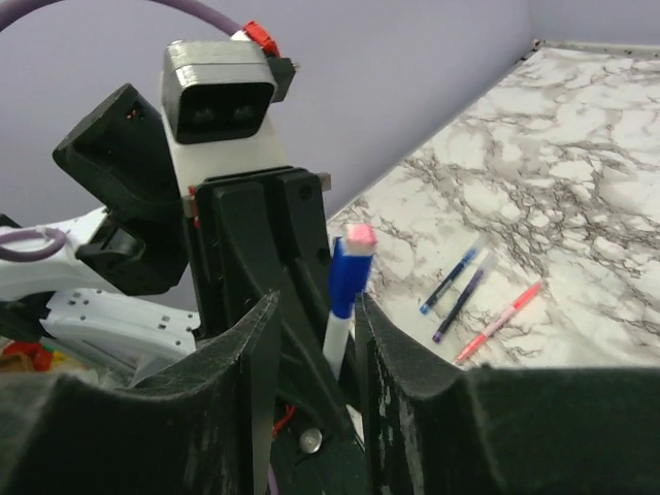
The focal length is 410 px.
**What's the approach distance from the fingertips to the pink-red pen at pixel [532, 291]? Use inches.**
7 in ahead.

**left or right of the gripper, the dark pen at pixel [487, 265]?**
Right!

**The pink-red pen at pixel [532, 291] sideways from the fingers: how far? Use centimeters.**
My estimate is 24 cm right.

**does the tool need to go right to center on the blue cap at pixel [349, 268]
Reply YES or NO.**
YES

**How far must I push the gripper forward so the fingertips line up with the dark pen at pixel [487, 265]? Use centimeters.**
Approximately 25 cm.

